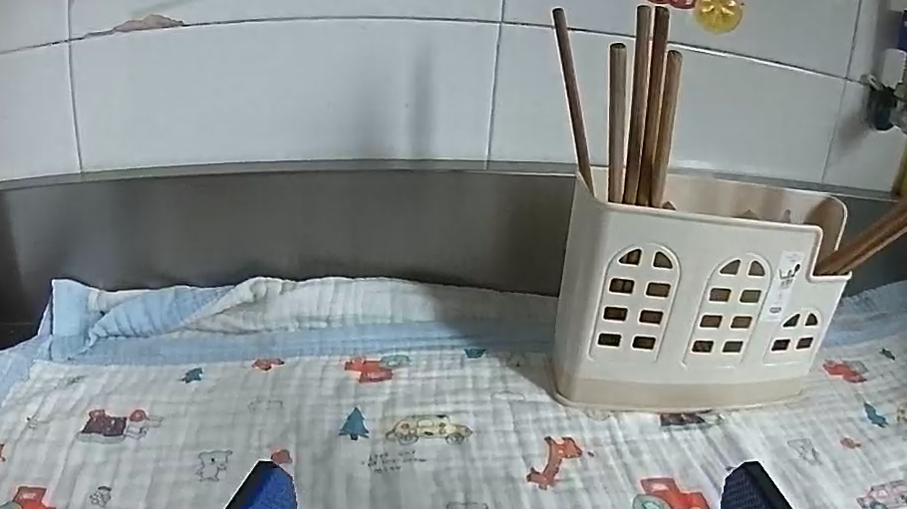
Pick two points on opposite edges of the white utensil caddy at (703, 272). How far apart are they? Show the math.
Physical span ≈ 15.4 cm
Edges: (695, 409), (709, 179)
Apparent span = √((709 − 695)² + (409 − 179)²) = 230 px
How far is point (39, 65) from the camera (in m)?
0.339
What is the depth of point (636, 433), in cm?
37.6
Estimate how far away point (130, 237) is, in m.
0.404
